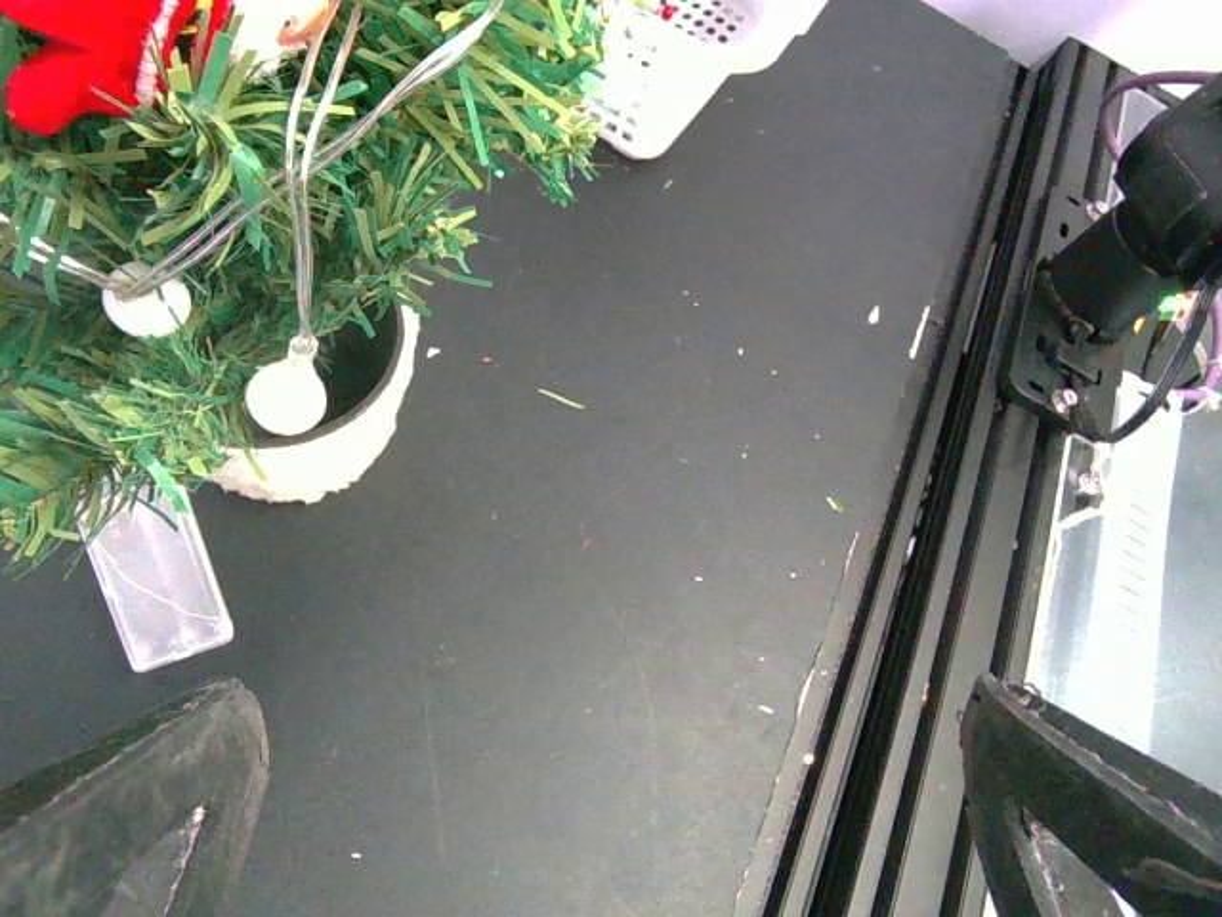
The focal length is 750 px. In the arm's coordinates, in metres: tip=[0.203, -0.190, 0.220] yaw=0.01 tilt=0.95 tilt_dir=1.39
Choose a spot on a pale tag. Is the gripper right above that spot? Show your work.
Pale tag: at (157, 589)
Going straight down, the gripper lands at: (476, 804)
Gap right in the picture: about -0.120 m
Gap up in the picture: about 0.065 m
Picture right, in the arm's axes = (cos(yaw), sin(yaw)) = (cos(0.01), sin(0.01)) = (1.000, 0.010)
Picture up, in the arm's axes = (-sin(yaw), cos(yaw)) = (-0.010, 1.000)
Move = gap right * picture right + gap up * picture up = -0.120 * (1.000, 0.010) + 0.065 * (-0.010, 1.000) = (-0.121, 0.064) m
Target = tip + move = (0.203, -0.190) + (-0.121, 0.064) = (0.082, -0.126) m
Distance to move = sqrt((-0.121)^2 + 0.064^2) = 0.137 m
Lined up (within 0.02 m)? 0.137 >= 0.02, so no
